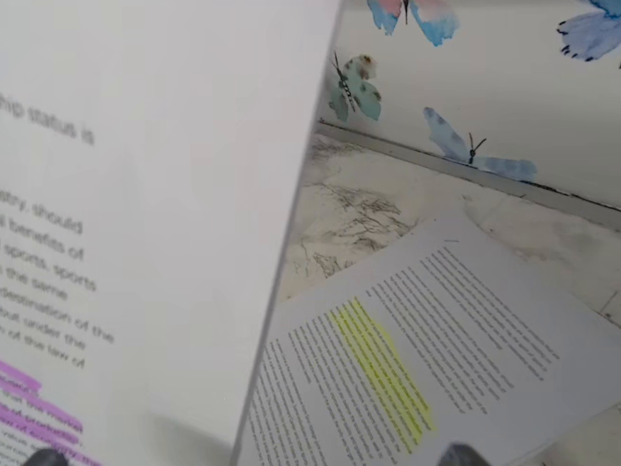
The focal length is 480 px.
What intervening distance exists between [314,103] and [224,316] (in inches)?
1.64

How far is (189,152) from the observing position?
7.2 cm

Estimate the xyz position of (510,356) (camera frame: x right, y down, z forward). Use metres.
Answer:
(0.141, 0.082, 0.379)

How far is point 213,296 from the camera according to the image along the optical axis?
0.280ft

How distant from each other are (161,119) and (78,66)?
15mm

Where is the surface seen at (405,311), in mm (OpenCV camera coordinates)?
(78, 61, 434)

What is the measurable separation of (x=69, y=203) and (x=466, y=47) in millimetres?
476

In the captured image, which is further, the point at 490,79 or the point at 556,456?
the point at 490,79

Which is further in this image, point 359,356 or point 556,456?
point 359,356

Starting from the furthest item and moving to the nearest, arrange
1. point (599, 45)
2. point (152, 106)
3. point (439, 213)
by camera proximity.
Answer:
point (439, 213), point (599, 45), point (152, 106)

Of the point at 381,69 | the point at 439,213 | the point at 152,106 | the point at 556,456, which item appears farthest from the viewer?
the point at 381,69

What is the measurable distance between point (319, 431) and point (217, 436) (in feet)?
0.967

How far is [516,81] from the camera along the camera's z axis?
466 mm

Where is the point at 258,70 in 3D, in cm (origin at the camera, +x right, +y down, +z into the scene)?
(-0.7, -2.1, 6.4)

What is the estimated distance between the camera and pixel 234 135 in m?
0.069

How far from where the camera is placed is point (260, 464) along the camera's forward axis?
37.4 centimetres

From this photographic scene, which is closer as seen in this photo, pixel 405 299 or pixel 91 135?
pixel 91 135

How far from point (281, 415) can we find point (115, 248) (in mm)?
340

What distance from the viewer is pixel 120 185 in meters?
0.078

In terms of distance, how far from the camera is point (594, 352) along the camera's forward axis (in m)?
0.365

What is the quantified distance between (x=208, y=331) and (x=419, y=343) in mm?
340

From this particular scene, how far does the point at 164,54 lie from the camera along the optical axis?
6.5 cm

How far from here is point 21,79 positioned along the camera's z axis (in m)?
0.071
